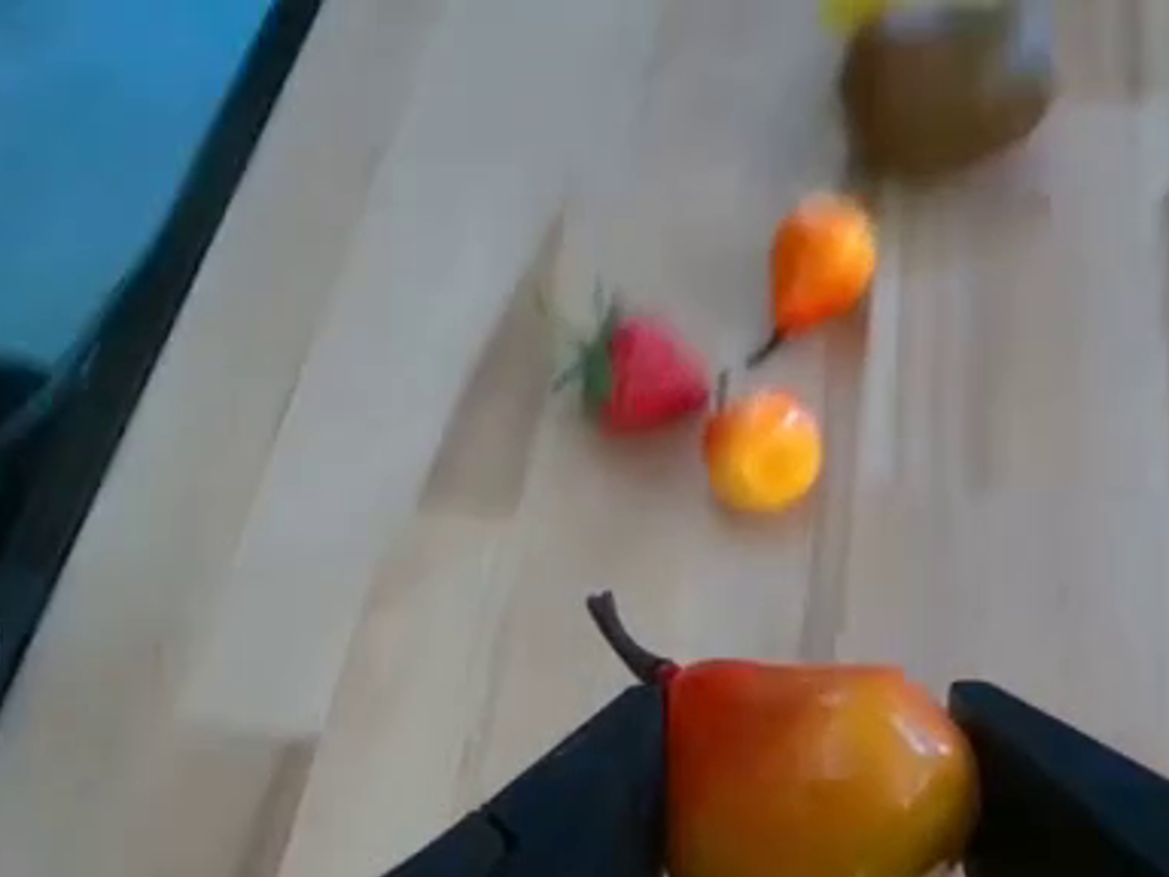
the strawberry grasp width (metres) = 0.032
range the red-orange pear at x=820, y=756 to the strawberry at x=637, y=369 (metres) = 0.195
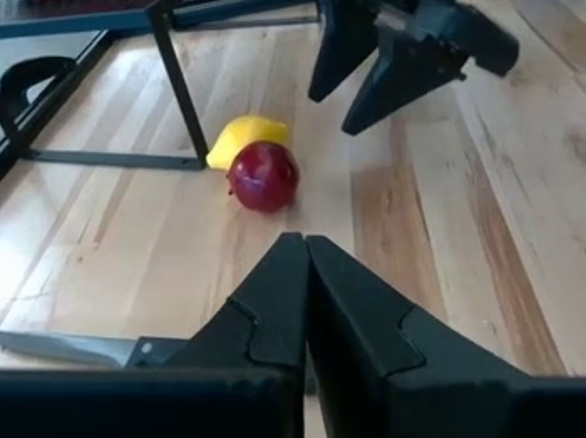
the red fruit grasp width (metres) = 0.047
